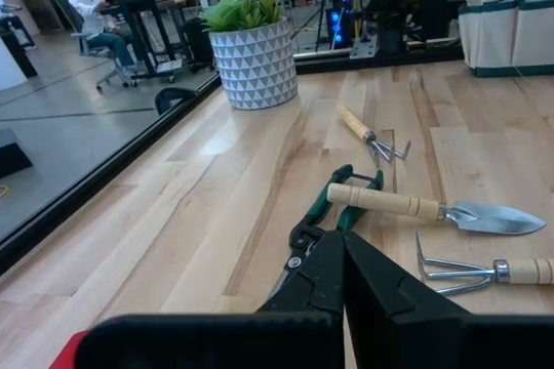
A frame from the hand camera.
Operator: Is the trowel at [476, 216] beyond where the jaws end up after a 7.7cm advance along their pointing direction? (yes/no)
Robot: Yes
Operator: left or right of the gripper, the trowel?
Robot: Right
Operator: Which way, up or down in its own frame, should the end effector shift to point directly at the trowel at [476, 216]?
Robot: Down
